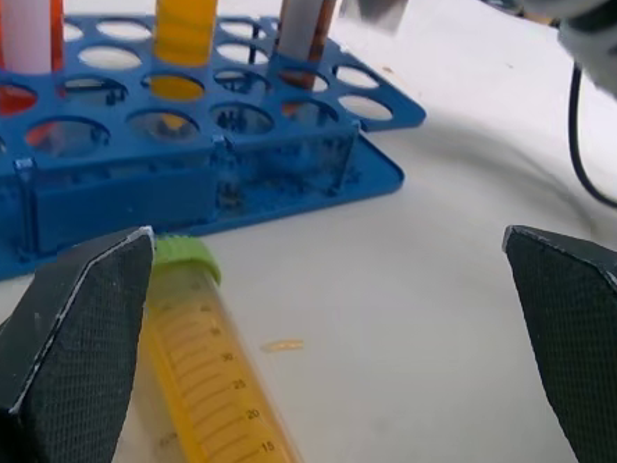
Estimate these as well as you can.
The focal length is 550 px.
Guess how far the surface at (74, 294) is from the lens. 6.8 centimetres.
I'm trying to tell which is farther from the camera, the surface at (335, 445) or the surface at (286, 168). The surface at (286, 168).
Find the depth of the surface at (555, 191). 33.0 centimetres.
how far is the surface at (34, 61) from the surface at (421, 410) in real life 19.2 centimetres.
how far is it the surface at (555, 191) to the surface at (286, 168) 17.0 centimetres.
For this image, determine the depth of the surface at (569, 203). 32.2 centimetres.
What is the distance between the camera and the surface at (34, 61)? 20.5 centimetres.
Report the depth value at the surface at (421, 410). 18.1 centimetres.
